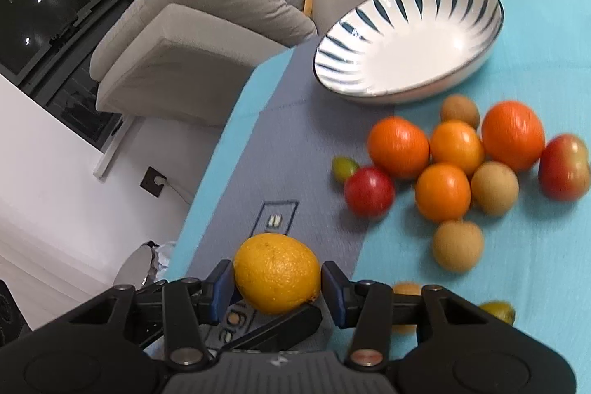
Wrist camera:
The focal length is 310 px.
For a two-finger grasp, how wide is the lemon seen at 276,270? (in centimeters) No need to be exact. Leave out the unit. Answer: 4
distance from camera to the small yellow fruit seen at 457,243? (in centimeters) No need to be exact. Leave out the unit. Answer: 12
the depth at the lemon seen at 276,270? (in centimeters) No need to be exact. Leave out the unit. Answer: 13
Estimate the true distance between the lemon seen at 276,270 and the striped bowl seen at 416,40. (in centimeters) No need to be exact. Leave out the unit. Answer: 24
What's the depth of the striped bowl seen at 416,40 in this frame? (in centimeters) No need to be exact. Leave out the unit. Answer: 24
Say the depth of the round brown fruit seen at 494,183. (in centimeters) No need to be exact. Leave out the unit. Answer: 12
